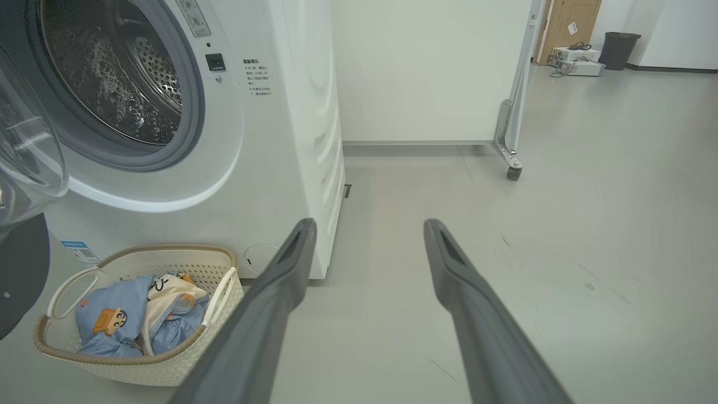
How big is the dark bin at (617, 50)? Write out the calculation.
Physical size ≈ 21.7 cm
Edges: (603, 47), (630, 53)
Size in the image = √((630 - 603)² + (53 - 47)²) = 28 px
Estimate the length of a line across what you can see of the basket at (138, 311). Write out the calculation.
Physical size ≈ 25.4 cm
Edges: (138, 247), (138, 384)
Size in the image = 384 - 247 = 137 px
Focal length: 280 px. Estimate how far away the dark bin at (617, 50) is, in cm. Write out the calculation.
Depth = focal length · physical size / size in the image = 280 · 21.7 / 28 = 217.0 cm
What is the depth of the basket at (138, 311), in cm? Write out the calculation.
Depth = focal length · physical size / size in the image = 280 · 25.4 / 137 = 51.9 cm
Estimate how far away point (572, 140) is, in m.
1.21
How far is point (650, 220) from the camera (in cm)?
76.0
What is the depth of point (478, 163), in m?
1.08
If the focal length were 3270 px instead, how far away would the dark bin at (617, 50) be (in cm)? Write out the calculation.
Depth = focal length · physical size / size in the image = 3270 · 21.7 / 28 = 2534.2 cm
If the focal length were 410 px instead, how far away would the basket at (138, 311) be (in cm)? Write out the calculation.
Depth = focal length · physical size / size in the image = 410 · 25.4 / 137 = 76.0 cm
